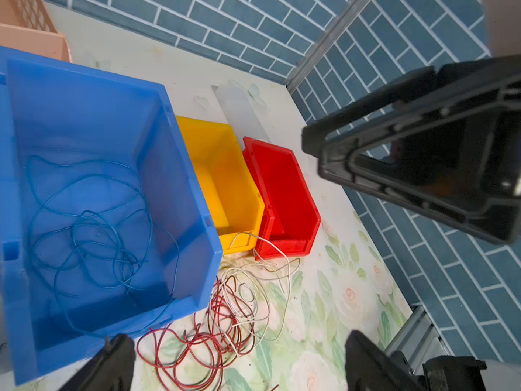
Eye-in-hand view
If the gripper moves 3 inches in the direction it points, is it still short of the blue bin @ (6,158), or not? Reply YES or NO.
=> YES
camera image wise should i go up or down to be aiming at the blue bin @ (6,158)
Reply in plain English.
=> Shift up.
Could you tell me how far to the left or right the blue bin @ (6,158) is from the fingers? A rough figure will do. Reply in plain English.
=> 6 inches to the left, approximately.
